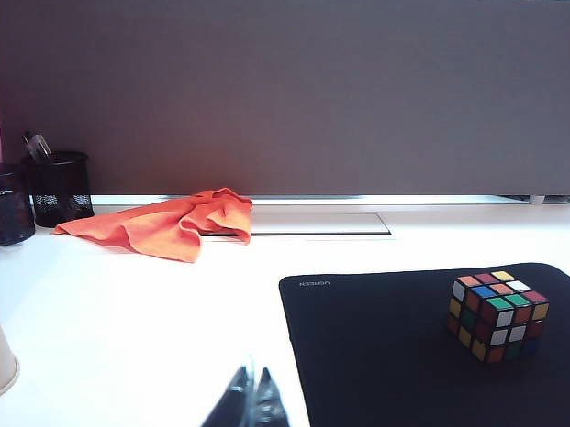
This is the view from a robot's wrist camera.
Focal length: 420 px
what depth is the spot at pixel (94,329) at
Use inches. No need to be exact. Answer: about 16 inches
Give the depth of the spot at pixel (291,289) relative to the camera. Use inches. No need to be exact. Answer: about 19 inches
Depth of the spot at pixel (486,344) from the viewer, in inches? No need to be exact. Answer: about 14 inches
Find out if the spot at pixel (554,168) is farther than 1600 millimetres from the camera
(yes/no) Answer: no
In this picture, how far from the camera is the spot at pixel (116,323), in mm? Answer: about 418 millimetres
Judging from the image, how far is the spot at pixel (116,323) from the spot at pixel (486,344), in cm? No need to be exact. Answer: about 35 centimetres
